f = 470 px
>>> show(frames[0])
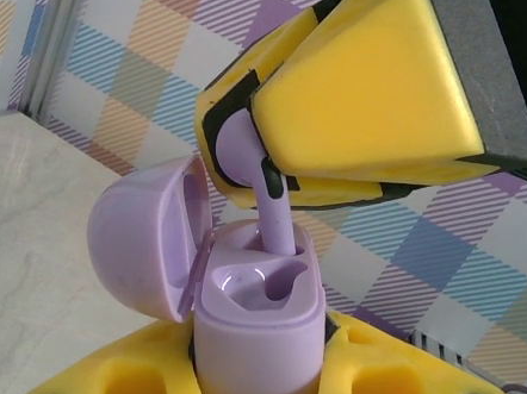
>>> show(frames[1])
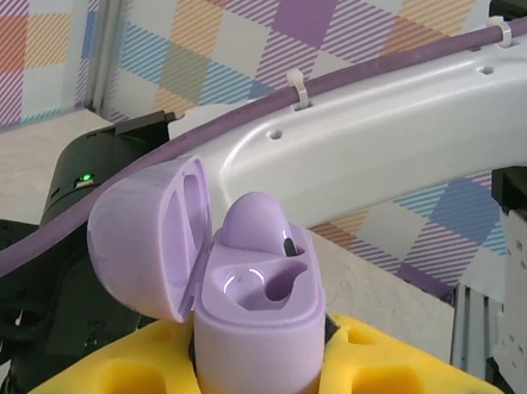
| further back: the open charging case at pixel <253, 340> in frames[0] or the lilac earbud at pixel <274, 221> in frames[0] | lilac earbud |
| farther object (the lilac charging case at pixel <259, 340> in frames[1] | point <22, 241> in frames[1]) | point <22, 241> in frames[1] |
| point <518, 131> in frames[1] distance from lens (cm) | 20.3 |
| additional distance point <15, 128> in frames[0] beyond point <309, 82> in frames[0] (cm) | 61.3 |
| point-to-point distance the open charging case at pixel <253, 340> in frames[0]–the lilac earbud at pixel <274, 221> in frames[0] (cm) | 2.7 |
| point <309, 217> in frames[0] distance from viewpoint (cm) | 73.4 |
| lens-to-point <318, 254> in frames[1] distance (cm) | 70.4 |
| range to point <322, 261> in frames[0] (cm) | 74.9 |
